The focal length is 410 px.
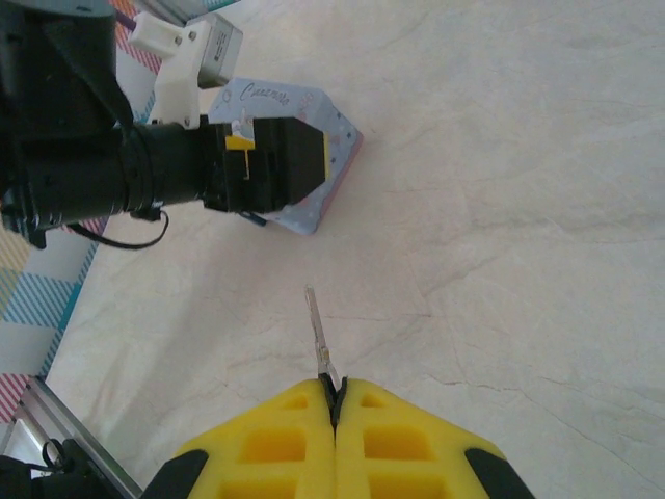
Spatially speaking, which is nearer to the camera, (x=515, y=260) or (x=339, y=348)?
(x=515, y=260)

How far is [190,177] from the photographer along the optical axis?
277mm

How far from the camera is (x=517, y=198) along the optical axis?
314 millimetres

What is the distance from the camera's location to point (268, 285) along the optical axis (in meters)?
0.443

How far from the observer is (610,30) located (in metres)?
0.311

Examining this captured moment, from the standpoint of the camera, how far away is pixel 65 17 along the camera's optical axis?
0.590 ft

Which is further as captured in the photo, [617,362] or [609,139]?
[609,139]

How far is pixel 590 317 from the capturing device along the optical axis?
0.264 meters

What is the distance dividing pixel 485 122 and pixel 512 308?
16.2 centimetres

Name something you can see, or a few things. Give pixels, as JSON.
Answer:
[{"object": "key", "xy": [318, 333]}]

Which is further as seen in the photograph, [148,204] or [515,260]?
[515,260]

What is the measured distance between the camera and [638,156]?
0.275 metres

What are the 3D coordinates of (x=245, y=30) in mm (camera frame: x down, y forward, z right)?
(-346, 636, -129)

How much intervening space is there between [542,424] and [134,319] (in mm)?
521

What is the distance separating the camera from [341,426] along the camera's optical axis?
7.0 centimetres

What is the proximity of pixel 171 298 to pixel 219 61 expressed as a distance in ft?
1.151

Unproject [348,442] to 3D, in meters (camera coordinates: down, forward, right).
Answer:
(0.031, 0.066, 0.003)

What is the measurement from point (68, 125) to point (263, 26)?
1.607 ft
